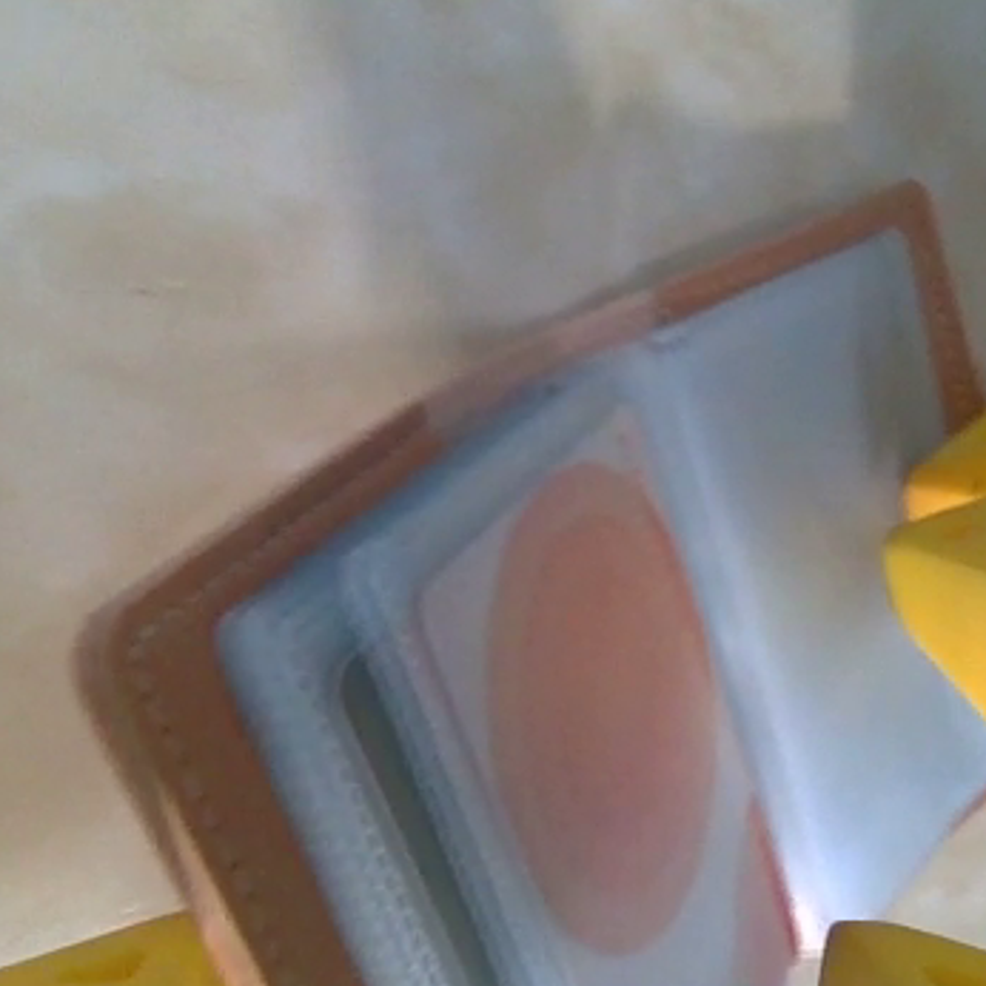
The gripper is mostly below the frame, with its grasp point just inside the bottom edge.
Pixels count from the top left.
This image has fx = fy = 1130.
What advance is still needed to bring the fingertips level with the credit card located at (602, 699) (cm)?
Along where the gripper points, the separation between its tips and the credit card located at (602, 699) is 4.0 centimeters.

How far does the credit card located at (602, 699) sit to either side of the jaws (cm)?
The TCP must translate sideways to align with the credit card located at (602, 699), by 0.8 centimeters right.

